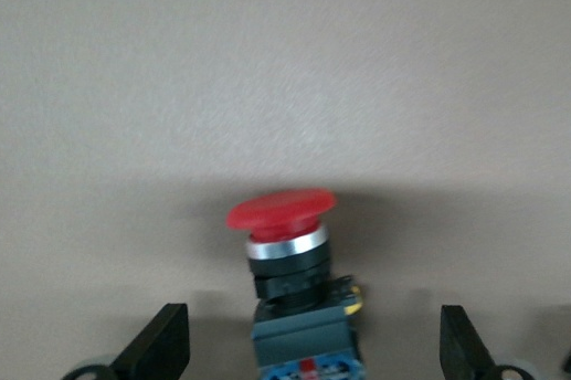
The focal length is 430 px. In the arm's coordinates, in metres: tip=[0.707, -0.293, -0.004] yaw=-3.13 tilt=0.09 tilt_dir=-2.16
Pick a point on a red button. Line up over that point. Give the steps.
Red button: pixel (284, 260)
Where the gripper would land: (315, 314)
Error right in the image ≈ -0.010 m
Error up in the image ≈ 0.027 m
Image right, in the arm's axes = (cos(yaw), sin(yaw)) = (cos(-3.13), sin(-3.13)) = (-1.000, -0.012)
Image up, in the arm's axes = (-sin(yaw), cos(yaw)) = (0.012, -1.000)
Move = error right × image right + error up × image up = -0.010 × (-1.000, -0.012) + 0.027 × (0.012, -1.000) = (0.010, -0.027) m
Goal = tip + move = (0.707, -0.293) + (0.010, -0.027) = (0.717, -0.320) m
Distance to move = √(0.010² + (-0.027)²) = 0.029 m
Lined up before the move (within 0.02 m)? 0.029 ≥ 0.02, so no
